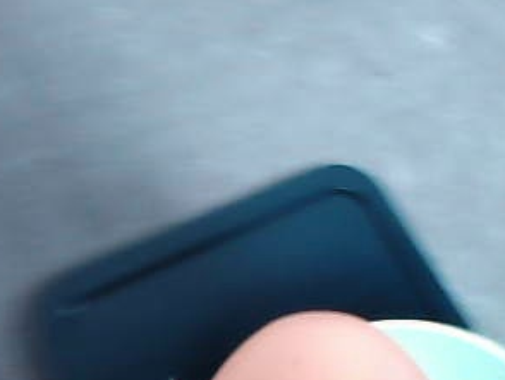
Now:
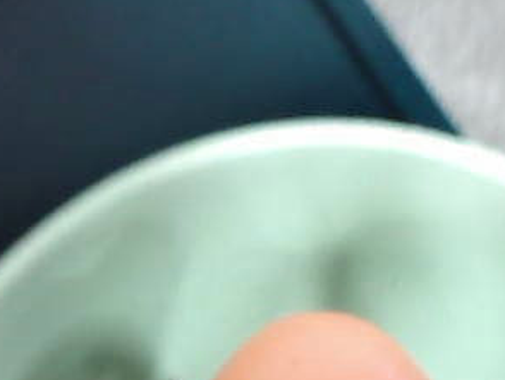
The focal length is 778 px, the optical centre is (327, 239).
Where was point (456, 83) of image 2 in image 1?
[470, 298]
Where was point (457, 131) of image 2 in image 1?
[468, 327]
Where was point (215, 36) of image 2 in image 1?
[338, 266]
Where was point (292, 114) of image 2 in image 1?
[378, 311]
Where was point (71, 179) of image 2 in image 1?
hidden
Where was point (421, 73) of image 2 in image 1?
[450, 291]
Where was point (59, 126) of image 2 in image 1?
[255, 311]
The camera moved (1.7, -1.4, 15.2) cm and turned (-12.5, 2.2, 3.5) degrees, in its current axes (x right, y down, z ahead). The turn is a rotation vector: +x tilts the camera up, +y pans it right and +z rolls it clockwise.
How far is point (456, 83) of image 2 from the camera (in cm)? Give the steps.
In image 1: (470, 298)
Lens distortion: small
With the camera's turn undone = (470, 298) rotated by (12.5, -2.2, -3.5) degrees = (438, 120)
Shift in y = 120 - 83 = 37 px
Pixels from centre = 120 - 239 = -119 px
Depth = (focal length * move down - pixels from centre * move ahead) / shift = (778 * (-1.4) - (-119) * 15.2) / 37 = (-1089.2 - (-1808.8)) / 37 = 719.6 / 37 = 19.4 cm
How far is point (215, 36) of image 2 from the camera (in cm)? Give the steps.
In image 1: (338, 266)
Lens distortion: small
With the camera's turn undone = (338, 266) rotated by (12.5, -2.2, -3.5) degrees = (304, 95)
Shift in x = 304 - 215 = 89 px
Pixels from centre = 304 - 327 = -23 px
Depth = (focal length * move right - pixels from centre * move ahead) / shift = (778 * 1.7 - (-23) * 15.2) / 89 = (1322.6 - (-349.6)) / 89 = 1672.2 / 89 = 18.8 cm
